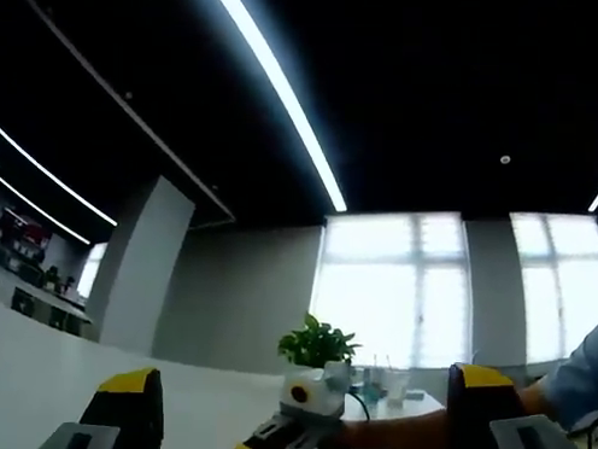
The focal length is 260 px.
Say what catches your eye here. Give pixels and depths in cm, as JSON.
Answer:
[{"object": "potted plant", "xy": [315, 343], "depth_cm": 103.6}]

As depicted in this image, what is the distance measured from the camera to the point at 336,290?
2.662 meters

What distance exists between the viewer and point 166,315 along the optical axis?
322.4 centimetres

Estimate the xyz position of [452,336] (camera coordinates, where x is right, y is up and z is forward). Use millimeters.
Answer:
(1472, -1014, 1934)

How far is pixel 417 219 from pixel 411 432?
2835 millimetres

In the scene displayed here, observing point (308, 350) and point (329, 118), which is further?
point (329, 118)

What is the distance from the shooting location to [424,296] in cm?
226.3

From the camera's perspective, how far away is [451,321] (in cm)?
201.8

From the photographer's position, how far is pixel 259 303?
111.30 inches

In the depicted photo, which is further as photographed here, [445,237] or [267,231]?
[267,231]

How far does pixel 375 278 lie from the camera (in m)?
2.576

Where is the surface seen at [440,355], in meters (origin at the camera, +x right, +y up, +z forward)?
(1.335, -1.179, 1.883)

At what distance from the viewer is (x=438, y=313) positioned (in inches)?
83.37

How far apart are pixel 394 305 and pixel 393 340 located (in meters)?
0.358

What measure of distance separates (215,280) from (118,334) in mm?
1504

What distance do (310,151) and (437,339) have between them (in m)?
2.076

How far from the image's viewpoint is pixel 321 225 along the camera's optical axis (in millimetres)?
3160

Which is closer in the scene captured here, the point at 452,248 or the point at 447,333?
the point at 447,333
